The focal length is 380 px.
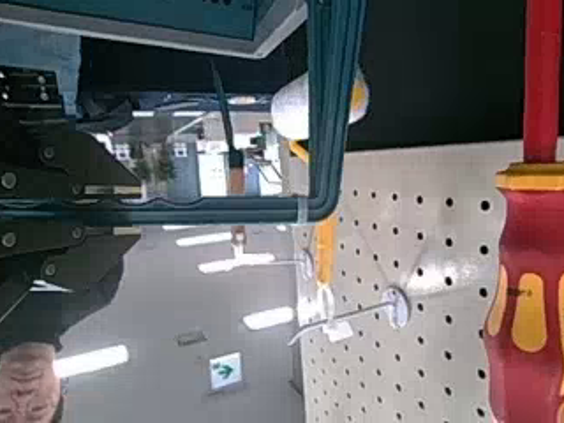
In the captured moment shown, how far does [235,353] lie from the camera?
337.4 centimetres

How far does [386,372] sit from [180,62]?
5.122ft

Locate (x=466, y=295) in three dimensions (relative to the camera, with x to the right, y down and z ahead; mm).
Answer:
(132, 60, 268)

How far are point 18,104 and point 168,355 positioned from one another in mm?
3249

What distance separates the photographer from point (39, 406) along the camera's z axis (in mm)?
1021

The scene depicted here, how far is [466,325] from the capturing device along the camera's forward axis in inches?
10.64

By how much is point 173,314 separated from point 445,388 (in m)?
3.374

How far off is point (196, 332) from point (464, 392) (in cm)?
335.1

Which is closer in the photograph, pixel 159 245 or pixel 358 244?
pixel 358 244

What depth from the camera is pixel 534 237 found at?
0.124m

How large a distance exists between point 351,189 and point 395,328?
14.3cm

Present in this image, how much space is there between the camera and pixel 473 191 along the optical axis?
0.255 metres

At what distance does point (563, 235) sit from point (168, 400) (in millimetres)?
3394

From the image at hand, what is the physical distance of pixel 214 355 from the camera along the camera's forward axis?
3312 mm

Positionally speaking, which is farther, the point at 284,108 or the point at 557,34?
the point at 284,108

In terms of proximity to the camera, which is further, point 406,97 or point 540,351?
point 406,97

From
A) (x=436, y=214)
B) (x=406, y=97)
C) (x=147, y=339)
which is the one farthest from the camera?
(x=147, y=339)

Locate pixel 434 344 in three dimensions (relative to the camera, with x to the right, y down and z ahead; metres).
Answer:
(0.123, 0.108, 0.302)

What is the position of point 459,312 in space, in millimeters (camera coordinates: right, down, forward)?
(131, 75, 276)

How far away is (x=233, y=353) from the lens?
11.059 ft

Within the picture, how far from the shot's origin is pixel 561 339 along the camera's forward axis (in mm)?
122

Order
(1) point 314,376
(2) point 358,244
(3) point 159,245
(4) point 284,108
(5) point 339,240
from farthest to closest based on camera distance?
(3) point 159,245, (1) point 314,376, (5) point 339,240, (2) point 358,244, (4) point 284,108

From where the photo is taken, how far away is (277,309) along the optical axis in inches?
147.12
